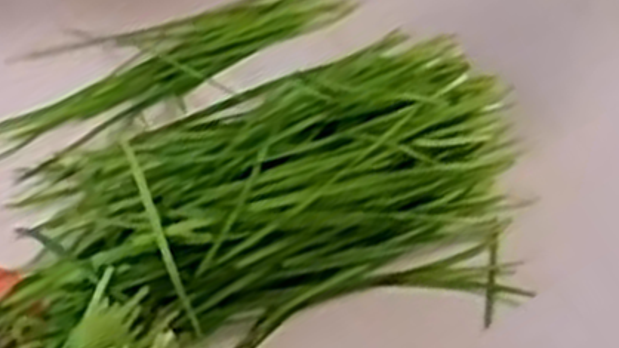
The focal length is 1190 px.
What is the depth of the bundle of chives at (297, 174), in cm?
74.2
